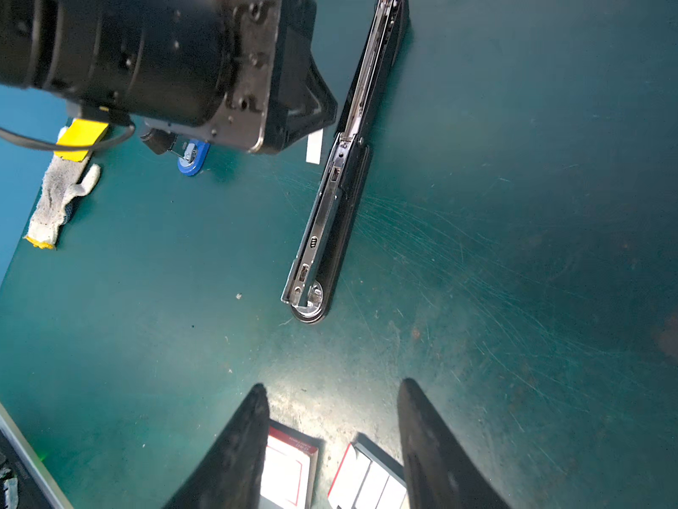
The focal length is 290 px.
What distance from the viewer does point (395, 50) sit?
9.73 inches

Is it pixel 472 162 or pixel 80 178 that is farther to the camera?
pixel 80 178

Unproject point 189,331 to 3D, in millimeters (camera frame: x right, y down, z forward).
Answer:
(-155, 74, 295)

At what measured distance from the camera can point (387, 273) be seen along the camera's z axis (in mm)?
229

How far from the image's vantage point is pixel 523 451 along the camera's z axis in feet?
0.598

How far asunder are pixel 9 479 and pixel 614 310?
614mm

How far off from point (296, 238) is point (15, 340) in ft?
1.609

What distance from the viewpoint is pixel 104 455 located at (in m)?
0.310

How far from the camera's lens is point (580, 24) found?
0.671 ft

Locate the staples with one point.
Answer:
(368, 480)

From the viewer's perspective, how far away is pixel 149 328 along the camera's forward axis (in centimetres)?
31.6

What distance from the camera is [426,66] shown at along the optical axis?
0.802 ft

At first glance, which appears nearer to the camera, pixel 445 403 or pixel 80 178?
pixel 445 403

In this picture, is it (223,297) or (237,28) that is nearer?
(237,28)

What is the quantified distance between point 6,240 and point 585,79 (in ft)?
2.711

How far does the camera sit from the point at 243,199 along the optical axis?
298mm

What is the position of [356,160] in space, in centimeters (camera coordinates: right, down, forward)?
(1.5, -7.5, 23.8)

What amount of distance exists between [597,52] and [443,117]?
0.346ft
